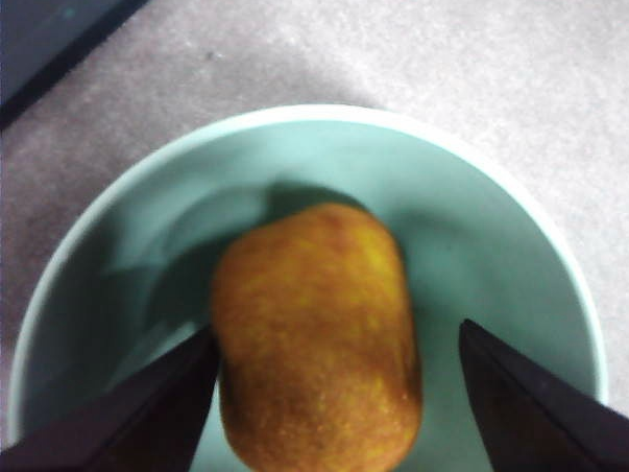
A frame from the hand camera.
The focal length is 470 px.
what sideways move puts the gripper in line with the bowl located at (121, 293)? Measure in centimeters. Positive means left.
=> 5.6
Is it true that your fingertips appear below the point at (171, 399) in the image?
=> no
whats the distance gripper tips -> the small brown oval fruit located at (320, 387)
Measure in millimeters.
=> 25
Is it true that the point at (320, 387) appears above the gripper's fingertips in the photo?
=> no
